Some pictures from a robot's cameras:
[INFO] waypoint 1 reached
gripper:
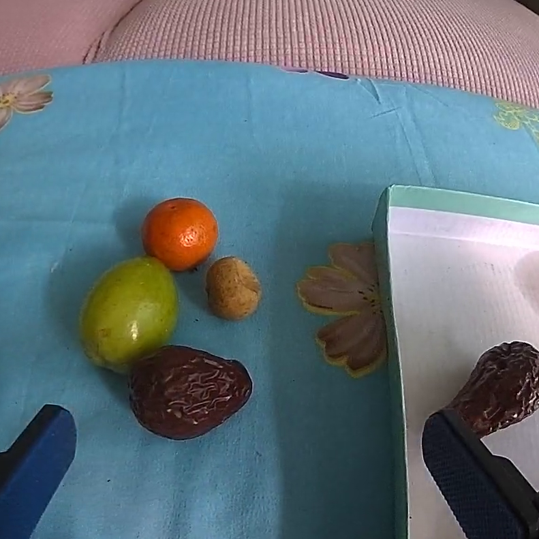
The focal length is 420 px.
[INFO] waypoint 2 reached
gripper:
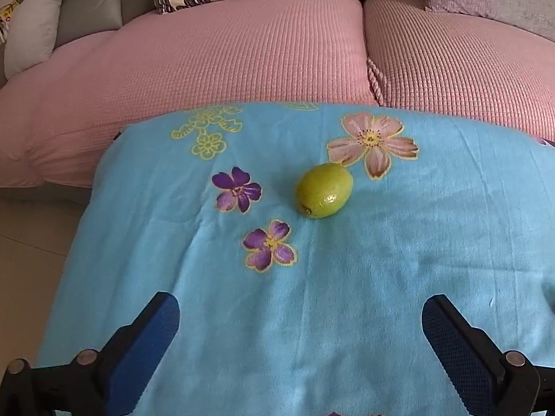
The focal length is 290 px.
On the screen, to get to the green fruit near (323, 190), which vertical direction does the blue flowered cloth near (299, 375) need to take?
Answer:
up
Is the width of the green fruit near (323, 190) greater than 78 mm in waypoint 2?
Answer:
nope
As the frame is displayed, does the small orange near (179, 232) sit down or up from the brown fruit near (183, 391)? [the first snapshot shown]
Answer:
up
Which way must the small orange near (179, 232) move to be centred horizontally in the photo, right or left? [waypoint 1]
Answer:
right
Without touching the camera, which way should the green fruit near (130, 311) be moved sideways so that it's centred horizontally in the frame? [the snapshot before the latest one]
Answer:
right
